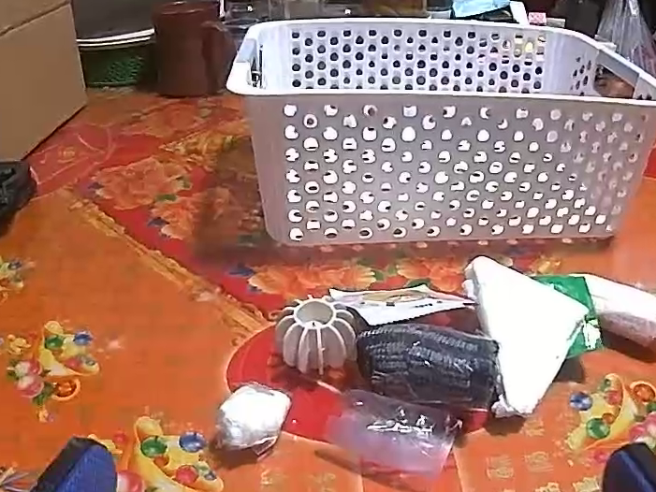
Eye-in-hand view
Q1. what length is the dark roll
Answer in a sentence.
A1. It measures roughly 72 millimeters.

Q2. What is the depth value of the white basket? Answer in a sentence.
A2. I'd estimate 338 millimeters.

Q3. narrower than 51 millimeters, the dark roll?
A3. Yes.

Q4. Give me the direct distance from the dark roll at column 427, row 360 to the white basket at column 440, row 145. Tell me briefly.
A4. Best guess: 140 millimeters.

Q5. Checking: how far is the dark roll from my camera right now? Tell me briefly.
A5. About 264 millimeters from the camera.

